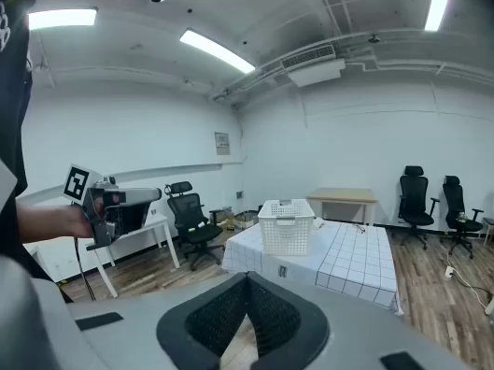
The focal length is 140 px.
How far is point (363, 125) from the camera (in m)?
1.918
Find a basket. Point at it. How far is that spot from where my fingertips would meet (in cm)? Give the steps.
Where the fingertips would meet: pixel (238, 271), depth ≈ 10.7 cm
Basket: pixel (286, 227), depth ≈ 61.9 cm
Ahead = object depth - fingertip depth = 61.9 - 10.7 = 51.2 cm
Right of the fingertips ≈ 18.3 cm
Down from the fingertips ≈ 4.8 cm
Straight-line distance = √(ahead² + right² + down²) = √(51.2² + 18.3² + 4.8²) = 54.6 cm
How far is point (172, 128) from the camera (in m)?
2.365
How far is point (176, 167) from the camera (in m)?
2.592
